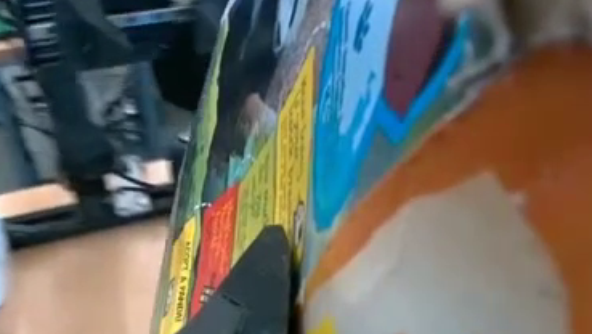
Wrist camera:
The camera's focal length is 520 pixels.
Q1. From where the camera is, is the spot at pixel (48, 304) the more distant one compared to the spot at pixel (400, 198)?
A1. Yes

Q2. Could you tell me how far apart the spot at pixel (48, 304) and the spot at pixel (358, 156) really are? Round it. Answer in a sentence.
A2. The 3D distance between the spot at pixel (48, 304) and the spot at pixel (358, 156) comes to 72 cm.

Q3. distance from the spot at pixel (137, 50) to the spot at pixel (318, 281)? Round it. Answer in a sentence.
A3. Measured point to point, the spot at pixel (137, 50) and the spot at pixel (318, 281) are 35 cm apart.

